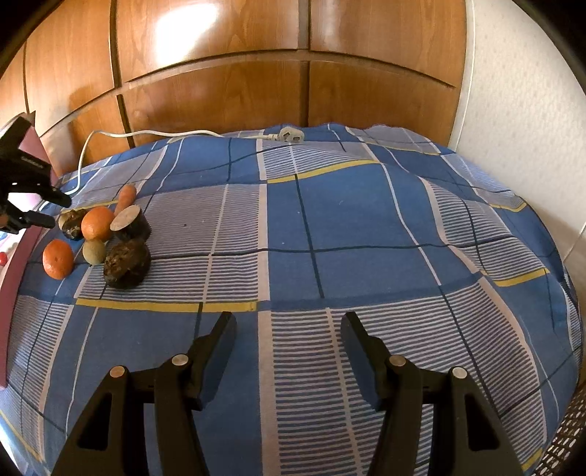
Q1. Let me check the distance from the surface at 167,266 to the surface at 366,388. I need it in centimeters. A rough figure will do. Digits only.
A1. 15

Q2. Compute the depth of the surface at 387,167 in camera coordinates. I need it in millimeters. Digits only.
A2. 206

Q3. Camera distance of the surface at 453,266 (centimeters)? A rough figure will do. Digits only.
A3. 15

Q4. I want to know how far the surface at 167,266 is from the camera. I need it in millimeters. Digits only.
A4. 155

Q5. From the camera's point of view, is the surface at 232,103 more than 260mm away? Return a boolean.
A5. true

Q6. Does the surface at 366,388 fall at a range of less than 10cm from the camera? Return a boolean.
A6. true

